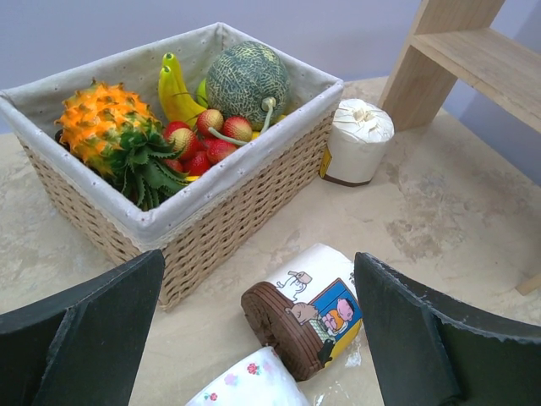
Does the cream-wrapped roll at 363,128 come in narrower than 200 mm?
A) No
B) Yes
B) Yes
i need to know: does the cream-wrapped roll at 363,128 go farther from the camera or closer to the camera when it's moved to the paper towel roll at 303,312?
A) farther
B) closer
B) closer
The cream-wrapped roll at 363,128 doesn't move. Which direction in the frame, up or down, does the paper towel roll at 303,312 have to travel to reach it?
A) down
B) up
B) up
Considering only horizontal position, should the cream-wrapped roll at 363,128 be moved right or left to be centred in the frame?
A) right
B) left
B) left
